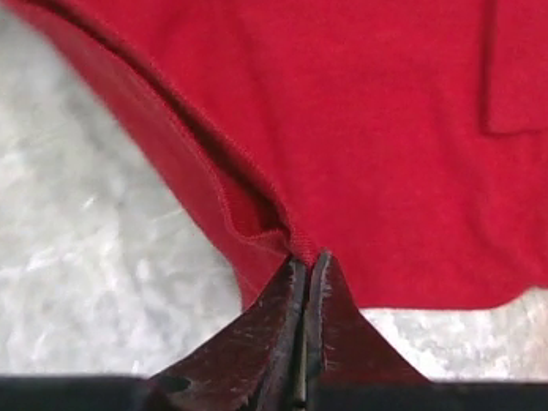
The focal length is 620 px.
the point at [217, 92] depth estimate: 24.8 cm
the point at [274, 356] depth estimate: 8.7 cm
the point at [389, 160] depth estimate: 27.7 cm
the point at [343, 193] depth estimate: 27.6 cm
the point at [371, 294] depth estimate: 29.7 cm
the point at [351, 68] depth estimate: 26.1 cm
